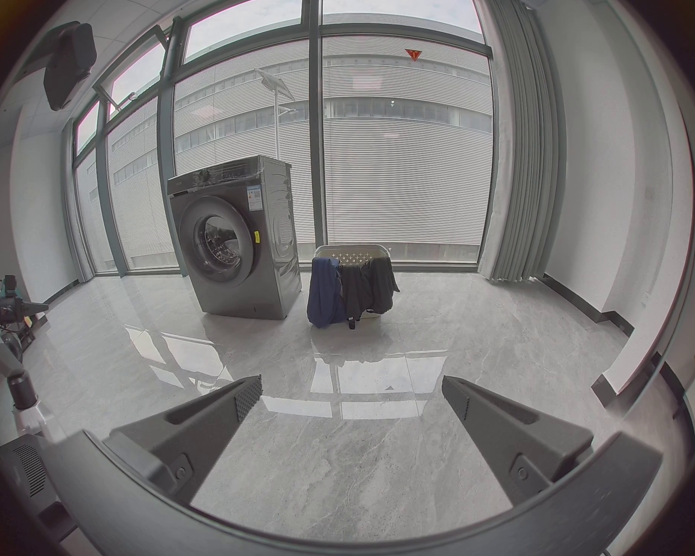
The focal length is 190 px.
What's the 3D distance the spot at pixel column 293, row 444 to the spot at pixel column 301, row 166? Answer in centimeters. Around 164.4 centimeters, point to point.
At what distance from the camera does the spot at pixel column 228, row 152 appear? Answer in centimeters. Its depth is about 130.6 centimeters.
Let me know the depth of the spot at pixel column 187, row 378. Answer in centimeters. It's 64.3 centimeters away.
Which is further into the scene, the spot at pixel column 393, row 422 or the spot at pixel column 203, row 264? The spot at pixel column 203, row 264 is deeper.
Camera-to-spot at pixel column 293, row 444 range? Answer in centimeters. Somewhere near 46.9 centimeters.
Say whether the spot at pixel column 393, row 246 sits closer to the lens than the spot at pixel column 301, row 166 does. No
